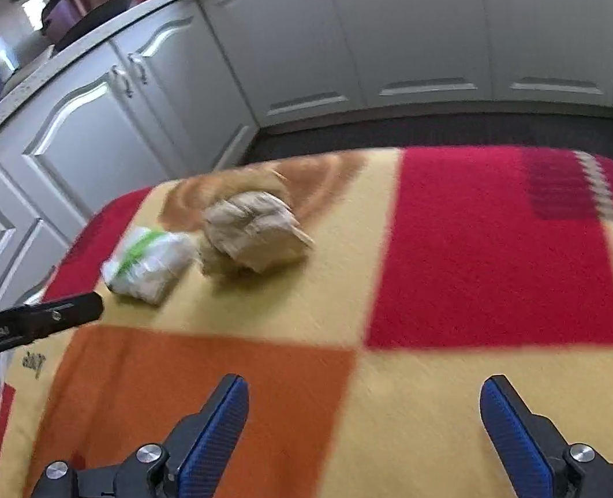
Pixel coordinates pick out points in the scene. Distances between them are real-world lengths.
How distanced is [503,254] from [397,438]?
0.339 ft

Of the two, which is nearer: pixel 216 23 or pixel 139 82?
pixel 139 82

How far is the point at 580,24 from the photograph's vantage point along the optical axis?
698 millimetres

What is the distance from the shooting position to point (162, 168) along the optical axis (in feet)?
3.175

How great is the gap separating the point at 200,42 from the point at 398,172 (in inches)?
46.39

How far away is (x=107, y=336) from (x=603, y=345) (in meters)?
0.308

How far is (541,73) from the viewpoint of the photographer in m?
0.903

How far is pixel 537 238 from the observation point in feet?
0.511

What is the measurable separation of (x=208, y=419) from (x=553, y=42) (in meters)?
1.291

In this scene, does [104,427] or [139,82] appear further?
[139,82]

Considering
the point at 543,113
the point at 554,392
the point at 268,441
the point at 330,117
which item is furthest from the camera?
the point at 330,117

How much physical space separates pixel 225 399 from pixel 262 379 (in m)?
0.068

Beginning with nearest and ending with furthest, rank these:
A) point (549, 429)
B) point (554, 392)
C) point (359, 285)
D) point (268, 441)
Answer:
point (549, 429) → point (554, 392) → point (268, 441) → point (359, 285)

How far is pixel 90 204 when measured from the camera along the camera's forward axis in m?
0.743

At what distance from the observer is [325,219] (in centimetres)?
22.0

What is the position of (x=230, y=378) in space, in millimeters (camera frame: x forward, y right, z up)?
(110, -26, -42)

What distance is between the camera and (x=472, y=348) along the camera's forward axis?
0.135 meters

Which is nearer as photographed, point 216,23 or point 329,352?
point 329,352

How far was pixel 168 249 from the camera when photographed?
23.3 centimetres

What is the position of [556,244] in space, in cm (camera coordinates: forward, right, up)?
(14.9, 12.6, 0.5)

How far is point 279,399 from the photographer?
0.506 ft

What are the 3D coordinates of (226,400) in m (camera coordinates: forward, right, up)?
(0.098, -0.025, -0.044)

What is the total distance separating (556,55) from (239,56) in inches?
43.79
